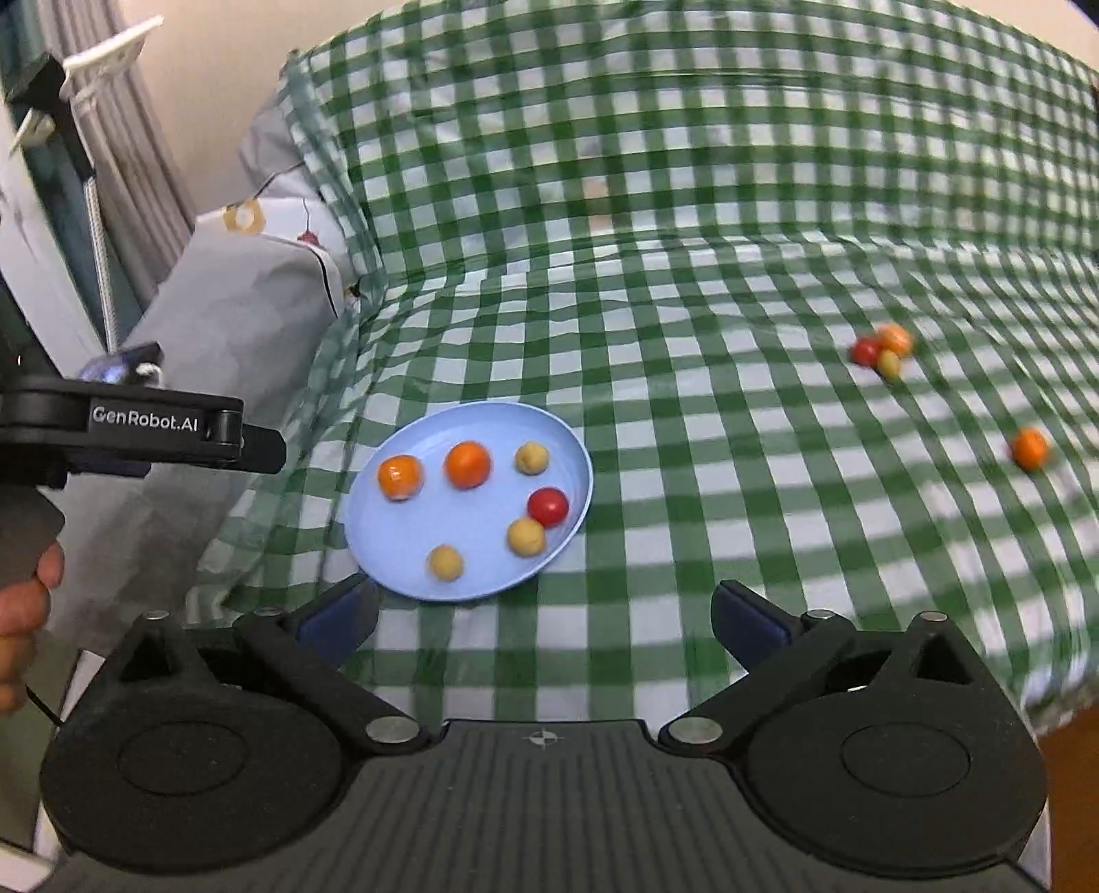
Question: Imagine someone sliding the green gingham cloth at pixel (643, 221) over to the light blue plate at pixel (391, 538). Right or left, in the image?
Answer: Left.

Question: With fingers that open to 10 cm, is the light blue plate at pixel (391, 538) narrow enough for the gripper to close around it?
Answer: No.

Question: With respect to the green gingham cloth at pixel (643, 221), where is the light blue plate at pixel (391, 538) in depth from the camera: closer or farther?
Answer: Closer.

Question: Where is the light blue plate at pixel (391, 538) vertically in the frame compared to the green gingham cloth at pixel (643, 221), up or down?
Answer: Down.

